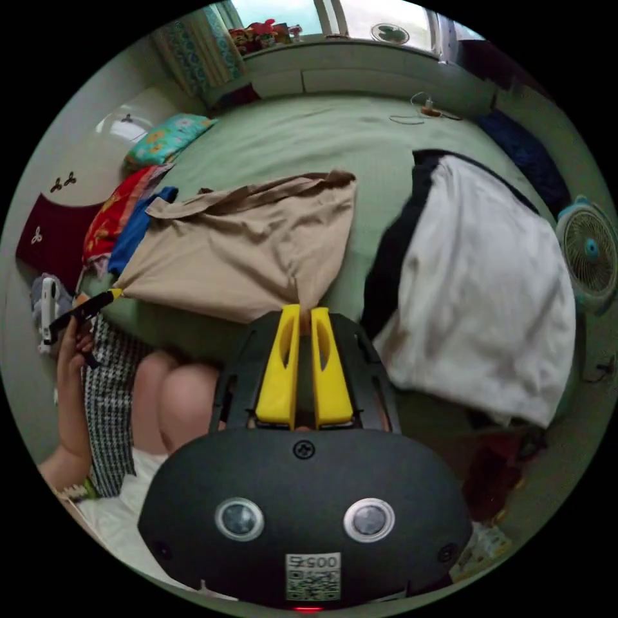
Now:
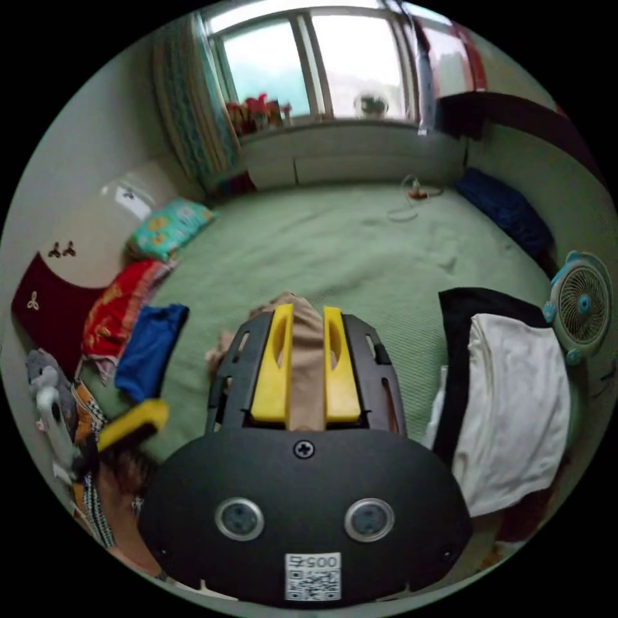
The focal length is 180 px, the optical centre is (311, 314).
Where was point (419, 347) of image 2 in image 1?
[390, 200]
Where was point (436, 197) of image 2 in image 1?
[450, 119]
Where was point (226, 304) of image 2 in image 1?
[212, 178]
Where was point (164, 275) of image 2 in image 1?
[160, 176]
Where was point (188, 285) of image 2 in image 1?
[181, 176]
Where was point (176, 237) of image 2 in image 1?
[173, 144]
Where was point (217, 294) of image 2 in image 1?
[205, 174]
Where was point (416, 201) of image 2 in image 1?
[427, 116]
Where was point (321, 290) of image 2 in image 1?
[300, 157]
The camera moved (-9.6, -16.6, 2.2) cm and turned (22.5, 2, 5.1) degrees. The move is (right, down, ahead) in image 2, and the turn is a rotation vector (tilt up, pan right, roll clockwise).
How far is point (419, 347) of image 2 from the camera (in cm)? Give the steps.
Match in image 1: (390, 200)
Lens distortion: too large to triangulate
Depth ≈ 32.3 cm
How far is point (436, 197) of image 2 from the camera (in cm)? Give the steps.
Match in image 1: (450, 119)
Lens distortion: too large to triangulate
Depth ≈ 77.1 cm
